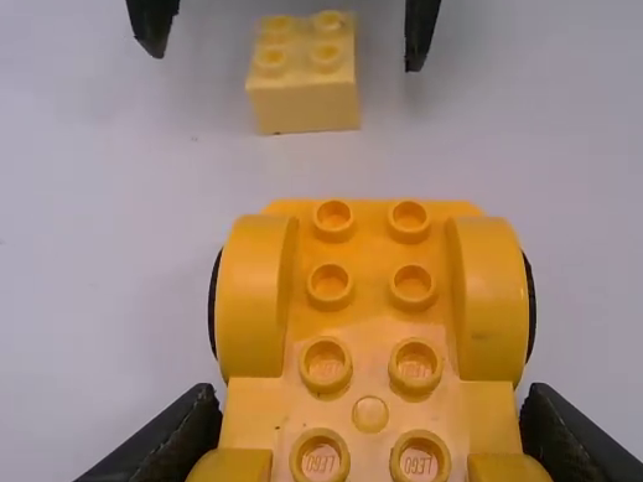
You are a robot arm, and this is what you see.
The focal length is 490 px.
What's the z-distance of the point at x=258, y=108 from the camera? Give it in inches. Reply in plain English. Measured from the camera, the point at x=258, y=108 is 5.9 inches away.
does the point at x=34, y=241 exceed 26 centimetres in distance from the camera no
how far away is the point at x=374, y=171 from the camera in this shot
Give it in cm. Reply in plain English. The point at x=374, y=171 appears at a camera distance of 14.5 centimetres.
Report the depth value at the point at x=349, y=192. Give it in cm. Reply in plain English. The estimated depth of the point at x=349, y=192 from the camera is 14.2 centimetres.
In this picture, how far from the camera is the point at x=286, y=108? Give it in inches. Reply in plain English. The depth of the point at x=286, y=108 is 5.9 inches.
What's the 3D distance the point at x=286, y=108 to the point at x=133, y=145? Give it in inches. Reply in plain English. In the real scene, the point at x=286, y=108 and the point at x=133, y=145 are separated by 2.2 inches, point to point.
